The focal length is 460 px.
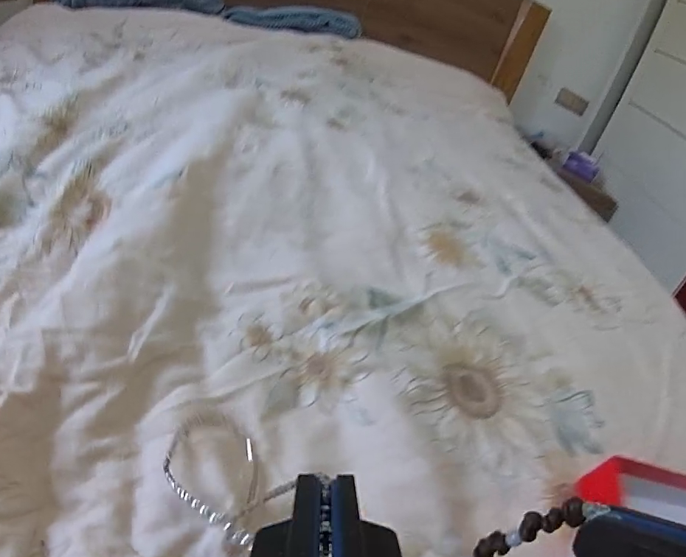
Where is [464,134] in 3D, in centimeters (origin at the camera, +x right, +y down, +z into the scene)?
(27.3, -33.7, 97.5)

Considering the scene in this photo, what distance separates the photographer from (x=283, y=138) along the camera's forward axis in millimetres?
578

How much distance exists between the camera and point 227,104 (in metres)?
0.625

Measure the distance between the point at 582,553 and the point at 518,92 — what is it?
6.401 feet

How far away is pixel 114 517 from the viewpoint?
0.174 m

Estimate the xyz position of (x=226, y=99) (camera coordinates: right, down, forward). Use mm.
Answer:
(-173, -283, 646)

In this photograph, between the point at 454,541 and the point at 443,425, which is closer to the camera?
the point at 454,541

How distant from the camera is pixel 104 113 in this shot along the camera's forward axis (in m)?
0.538

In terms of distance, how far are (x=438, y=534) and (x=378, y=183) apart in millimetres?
418

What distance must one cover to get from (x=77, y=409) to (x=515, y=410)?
0.287 metres

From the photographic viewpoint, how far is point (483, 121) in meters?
1.147

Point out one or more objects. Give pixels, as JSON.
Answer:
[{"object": "beaded bracelet", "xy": [525, 536]}]

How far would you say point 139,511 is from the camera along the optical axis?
180mm

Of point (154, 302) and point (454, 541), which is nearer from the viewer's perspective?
point (454, 541)

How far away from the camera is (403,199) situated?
0.530 m

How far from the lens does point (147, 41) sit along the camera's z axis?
0.901m

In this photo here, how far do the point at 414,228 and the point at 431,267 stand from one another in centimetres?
7.0

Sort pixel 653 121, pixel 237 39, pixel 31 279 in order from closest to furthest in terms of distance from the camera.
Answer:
1. pixel 31 279
2. pixel 237 39
3. pixel 653 121
